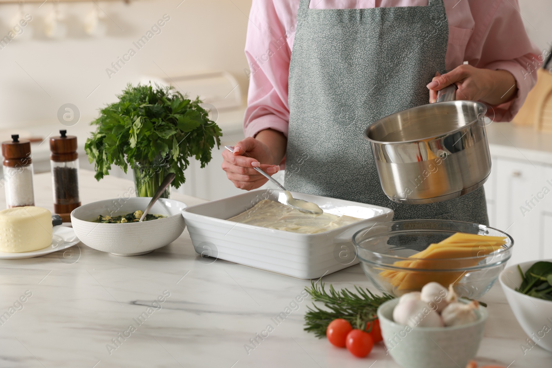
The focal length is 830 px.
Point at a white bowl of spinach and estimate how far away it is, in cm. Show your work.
Position in the image: (129, 228)
Edge pixels: (73, 227), (184, 222)
Span in the image = √((184 - 73)² + (227 - 222)²) = 111 px
Real span ≈ 17.8 cm
Distance = focal length · real span / span in the image = 830 · 17.8 / 111 = 133.1 cm
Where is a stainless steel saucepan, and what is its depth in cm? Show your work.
Position in the image: (432, 150)
Edge pixels: (377, 169), (485, 131)
Span in the image = √((485 - 377)² + (169 - 131)²) = 114 px
Real span ≈ 16.2 cm
Distance = focal length · real span / span in the image = 830 · 16.2 / 114 = 117.9 cm
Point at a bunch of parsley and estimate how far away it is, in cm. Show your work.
Position in the image: (151, 132)
Edge pixels: (87, 140), (219, 128)
Span in the image = √((219 - 87)² + (140 - 128)²) = 133 px
Real span ≈ 22.8 cm
Distance = focal length · real span / span in the image = 830 · 22.8 / 133 = 142.3 cm
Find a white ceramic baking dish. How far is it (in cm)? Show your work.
Position in the image: (275, 240)
Edge pixels: (189, 230), (389, 220)
Span in the image = √((389 - 189)² + (230 - 220)²) = 200 px
Real span ≈ 30.3 cm
Distance = focal length · real span / span in the image = 830 · 30.3 / 200 = 125.7 cm
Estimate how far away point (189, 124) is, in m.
1.42
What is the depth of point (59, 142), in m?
1.54
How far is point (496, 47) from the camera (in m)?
1.51
